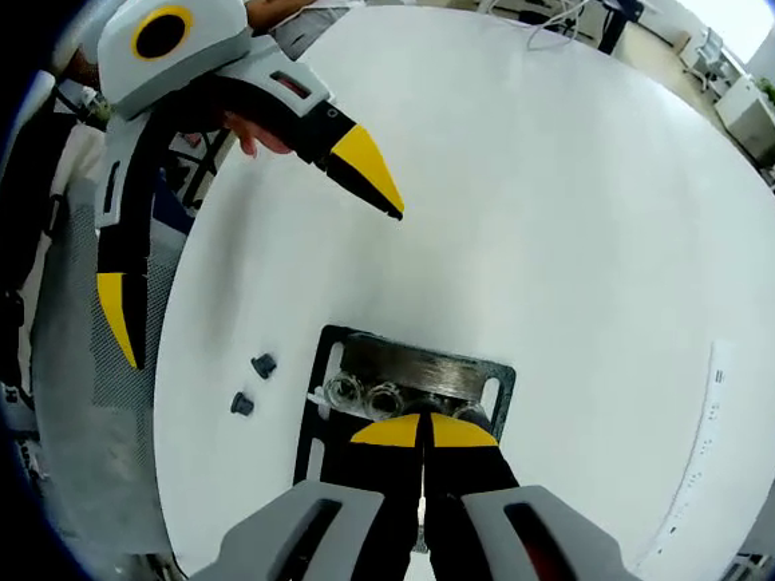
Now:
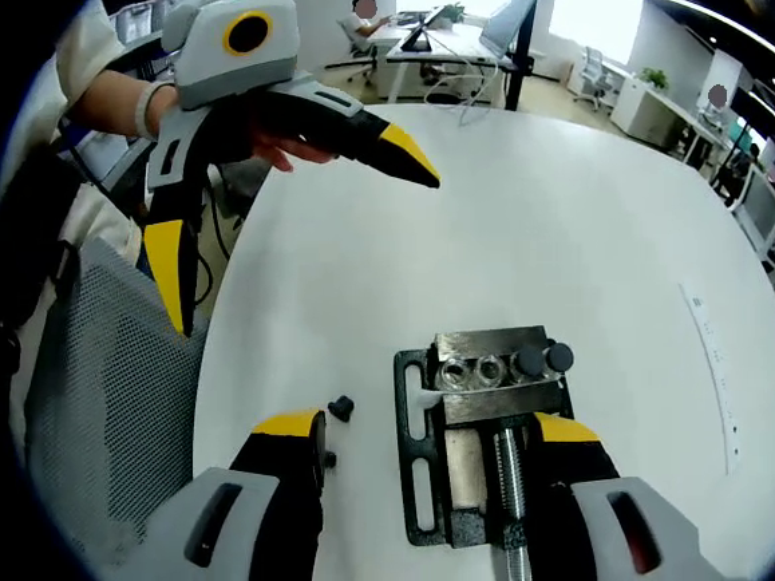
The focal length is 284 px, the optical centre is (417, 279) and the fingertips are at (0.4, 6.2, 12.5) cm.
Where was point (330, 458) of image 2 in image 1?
[247, 405]
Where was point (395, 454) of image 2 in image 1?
[298, 425]
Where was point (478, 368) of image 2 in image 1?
[371, 396]
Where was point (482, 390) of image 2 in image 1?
[364, 416]
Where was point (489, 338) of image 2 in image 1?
[409, 360]
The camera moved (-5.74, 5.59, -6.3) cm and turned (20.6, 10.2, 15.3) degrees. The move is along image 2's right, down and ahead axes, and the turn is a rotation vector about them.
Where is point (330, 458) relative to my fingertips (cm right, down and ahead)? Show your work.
Same point in image 1: (247, 405)
Lens distortion: too large to triangulate
Depth by eye ~ 16.3 cm
Right of the camera ~ -6.1 cm
Down from the camera ~ 12.5 cm
Offset = (right, down, depth) - fingertips = (-6.1, 12.5, 16.3) - (0.4, 6.2, 12.5) = (-6.5, 6.3, 3.8) cm
If I closed now, would that point be between the fingertips? no
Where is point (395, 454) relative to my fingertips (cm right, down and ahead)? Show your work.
Same point in image 1: (298, 425)
Lens distortion: too large to triangulate
Depth by eye ~ 17.2 cm
Right of the camera ~ -1.5 cm
Down from the camera ~ 12.3 cm
Offset = (right, down, depth) - fingertips = (-1.5, 12.3, 17.2) - (0.4, 6.2, 12.5) = (-1.9, 6.1, 4.7) cm
If I closed now, would that point be between the fingertips? no
